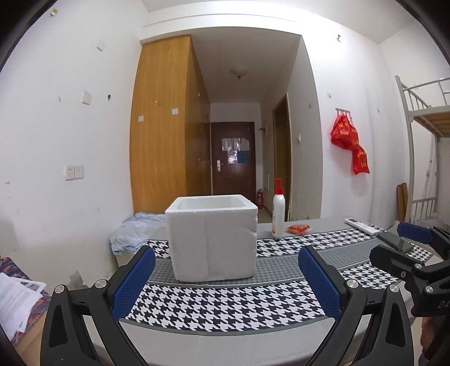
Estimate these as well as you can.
(1) Edge to edge, how wide is the white foam box (cm)? No need to be exact.
Solution: 18
(2) Which sits further from the lens, the crumpled light blue cloth or the white foam box?
Solution: crumpled light blue cloth
(3) Guess how far the houndstooth table runner is from the lens. (Unit: cm) No need to be exact.
Solution: 28
